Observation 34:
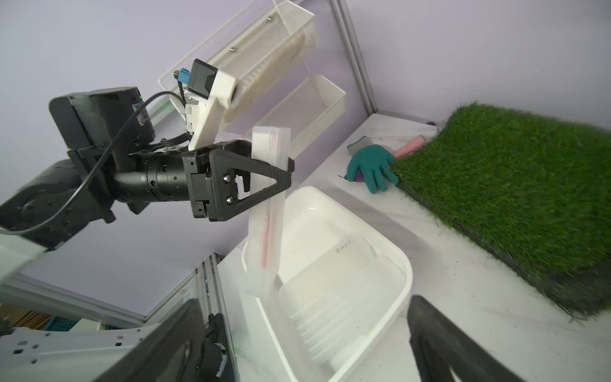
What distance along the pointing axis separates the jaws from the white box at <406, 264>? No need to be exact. 18 centimetres.
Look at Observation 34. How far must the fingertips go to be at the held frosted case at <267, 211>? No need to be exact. 16 centimetres.
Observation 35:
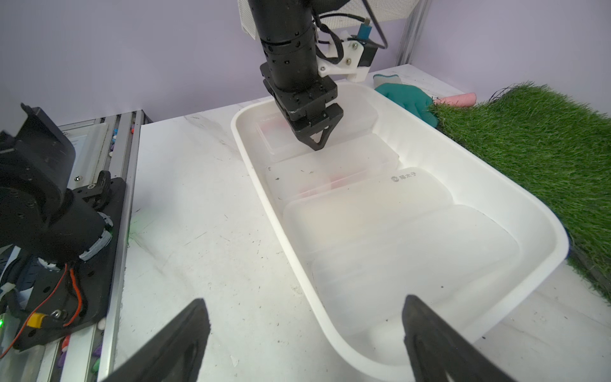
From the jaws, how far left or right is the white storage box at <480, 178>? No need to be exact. Right by 21 centimetres.
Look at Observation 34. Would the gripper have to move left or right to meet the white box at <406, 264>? Right.
